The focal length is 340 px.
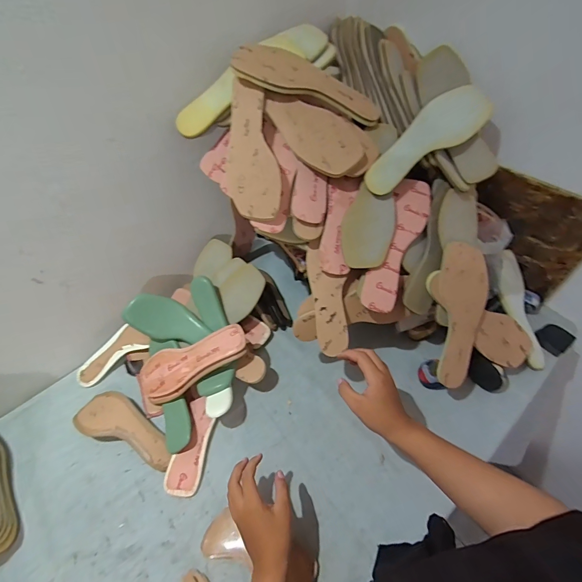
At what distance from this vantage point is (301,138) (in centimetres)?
53.4

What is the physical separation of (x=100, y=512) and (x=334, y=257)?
0.588 meters

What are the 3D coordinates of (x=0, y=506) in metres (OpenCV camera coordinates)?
(-0.481, 0.357, 0.555)

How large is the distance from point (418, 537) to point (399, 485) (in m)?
0.071

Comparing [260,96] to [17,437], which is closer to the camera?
[260,96]

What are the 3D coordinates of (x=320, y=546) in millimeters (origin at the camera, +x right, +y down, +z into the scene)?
(45, 388, 510)

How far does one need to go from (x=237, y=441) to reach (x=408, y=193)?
1.781 feet

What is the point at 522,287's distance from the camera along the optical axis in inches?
27.37

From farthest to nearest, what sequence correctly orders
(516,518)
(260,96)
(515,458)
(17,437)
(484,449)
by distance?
1. (515,458)
2. (17,437)
3. (484,449)
4. (260,96)
5. (516,518)

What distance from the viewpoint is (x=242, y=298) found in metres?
0.717

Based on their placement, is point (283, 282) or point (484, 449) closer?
point (484, 449)

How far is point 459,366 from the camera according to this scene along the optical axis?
0.573 m

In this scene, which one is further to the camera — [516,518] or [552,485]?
[552,485]

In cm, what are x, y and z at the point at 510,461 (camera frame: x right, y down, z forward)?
(64.1, 49.7, 98.0)

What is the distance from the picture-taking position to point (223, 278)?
720 millimetres

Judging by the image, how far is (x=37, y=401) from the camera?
706 millimetres

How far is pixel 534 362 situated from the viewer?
2.117 ft

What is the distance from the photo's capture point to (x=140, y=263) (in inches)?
28.37

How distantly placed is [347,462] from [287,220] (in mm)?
429

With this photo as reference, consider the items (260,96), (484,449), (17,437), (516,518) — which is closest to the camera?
(516,518)

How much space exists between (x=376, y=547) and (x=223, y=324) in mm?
450

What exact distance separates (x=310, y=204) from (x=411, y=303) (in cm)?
24.3

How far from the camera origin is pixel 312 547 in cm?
51.1
